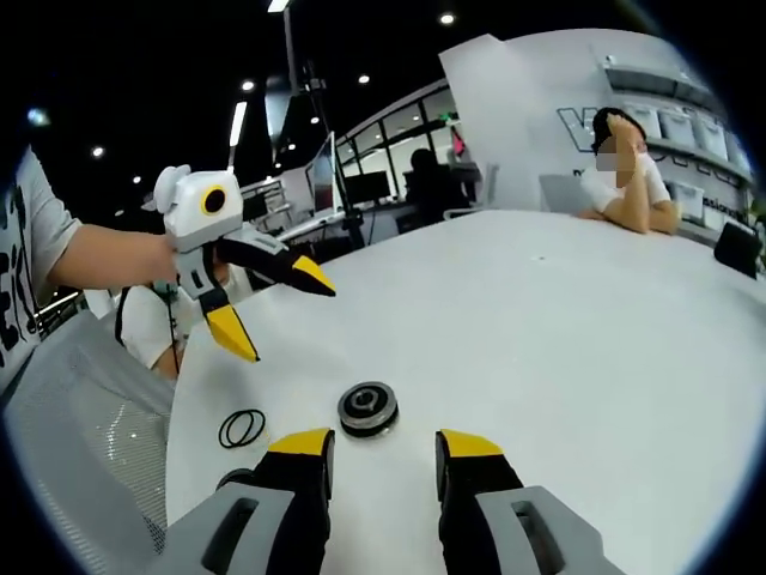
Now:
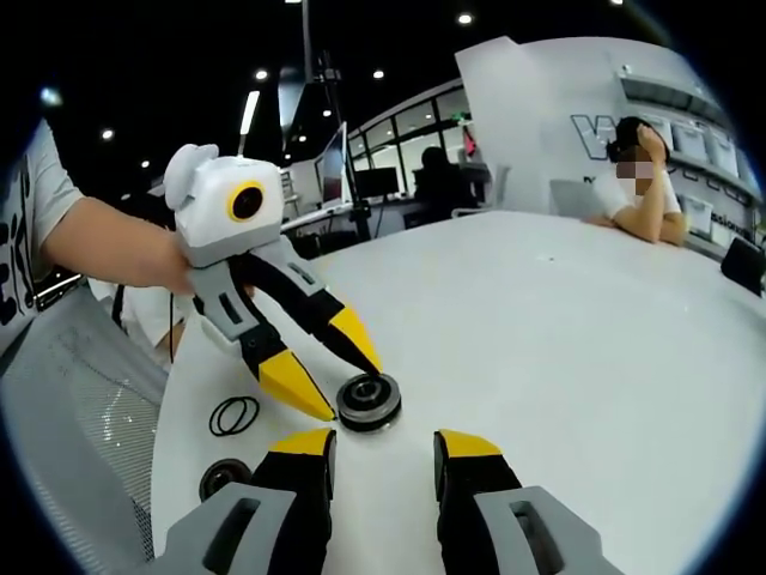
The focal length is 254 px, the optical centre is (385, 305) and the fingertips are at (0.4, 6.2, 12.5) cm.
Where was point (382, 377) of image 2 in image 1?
[379, 386]
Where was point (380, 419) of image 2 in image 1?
[379, 425]
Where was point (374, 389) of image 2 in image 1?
[371, 398]
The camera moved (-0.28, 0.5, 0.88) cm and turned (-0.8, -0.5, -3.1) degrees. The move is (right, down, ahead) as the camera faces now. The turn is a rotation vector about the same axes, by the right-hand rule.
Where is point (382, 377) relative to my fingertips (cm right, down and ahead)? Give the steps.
In image 1: (379, 386)
Lens distortion: small
Corrected for the turn = (379, 386) rotated by (0.8, 0.5, 3.1) degrees = (377, 382)
Parallax in x = 377 - 382 = -5 px, too small to triangulate
Depth by eye ≈ 16.5 cm
Right of the camera = (x - centre x) * depth / focal length = (382 - 385) * 16.5 / 254 = -0.2 cm
Down from the camera = (y - centre y) * depth / focal length = (377 - 305) * 16.5 / 254 = 4.7 cm
Offset = (right, down, depth) - fingertips = (-0.2, 4.7, 16.5) - (0.4, 6.2, 12.5) = (-0.6, -1.5, 4.0) cm
If I closed now, would that point be between the fingertips? no
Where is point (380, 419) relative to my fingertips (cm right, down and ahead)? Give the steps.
In image 1: (379, 425)
Lens distortion: small
Corrected for the turn = (379, 425) rotated by (0.8, 0.5, 3.1) degrees = (375, 420)
Parallax in x = 375 - 380 = -5 px, too small to triangulate
Depth by eye ≈ 14.2 cm
Right of the camera ≈ -0.3 cm
Down from the camera ≈ 6.8 cm
Offset = (right, down, depth) - fingertips = (-0.3, 6.8, 14.2) - (0.4, 6.2, 12.5) = (-0.7, 0.6, 1.7) cm
If I closed now, would that point be between the fingertips? no
